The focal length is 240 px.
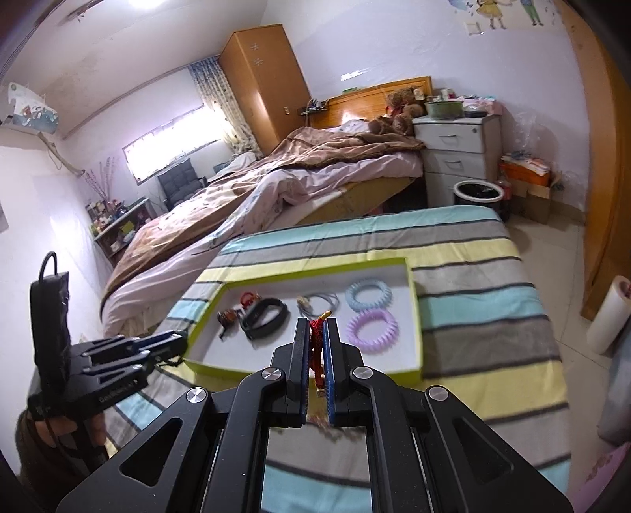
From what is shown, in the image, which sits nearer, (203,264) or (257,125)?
(203,264)

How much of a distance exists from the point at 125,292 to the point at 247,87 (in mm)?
2440

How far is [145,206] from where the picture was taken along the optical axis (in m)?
2.16

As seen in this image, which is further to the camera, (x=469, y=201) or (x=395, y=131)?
(x=395, y=131)

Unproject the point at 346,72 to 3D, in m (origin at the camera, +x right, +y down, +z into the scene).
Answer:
(0.294, -1.724, 1.659)

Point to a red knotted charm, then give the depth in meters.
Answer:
(316, 347), 0.116 meters

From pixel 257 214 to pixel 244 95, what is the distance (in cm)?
227.9

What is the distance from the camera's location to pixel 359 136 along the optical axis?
4.265 feet

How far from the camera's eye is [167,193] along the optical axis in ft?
7.64

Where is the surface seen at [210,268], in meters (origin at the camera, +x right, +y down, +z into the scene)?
(-0.233, 0.008, 0.511)

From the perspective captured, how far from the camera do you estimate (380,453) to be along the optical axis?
0.147 ft

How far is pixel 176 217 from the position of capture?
147.1 cm

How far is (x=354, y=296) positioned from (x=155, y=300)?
0.71 m

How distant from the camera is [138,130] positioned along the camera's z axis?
200.8cm

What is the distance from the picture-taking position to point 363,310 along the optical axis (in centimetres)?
27.3

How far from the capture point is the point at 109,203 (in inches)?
77.12

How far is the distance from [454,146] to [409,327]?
3.687 feet

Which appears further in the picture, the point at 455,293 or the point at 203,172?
the point at 203,172
